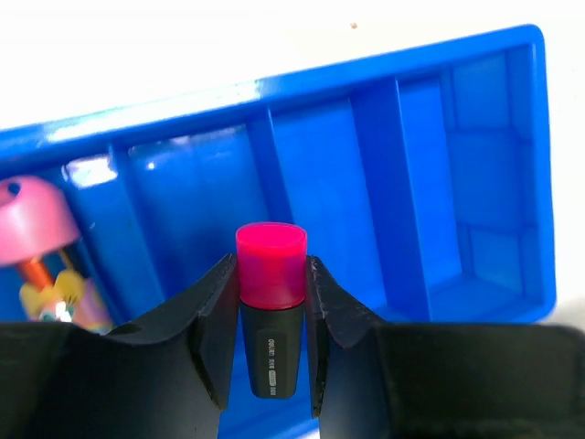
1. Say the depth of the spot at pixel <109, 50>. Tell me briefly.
The distance between the lens and the spot at pixel <109, 50> is 21.7 cm.
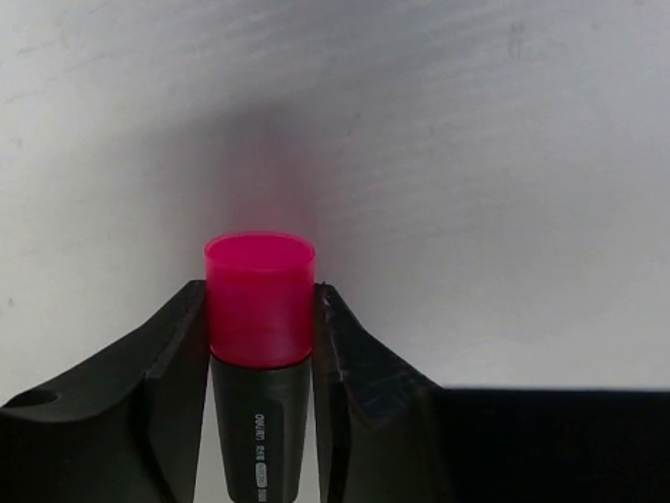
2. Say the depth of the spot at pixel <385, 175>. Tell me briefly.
The distance between the lens and the spot at pixel <385, 175> is 14.7 cm.
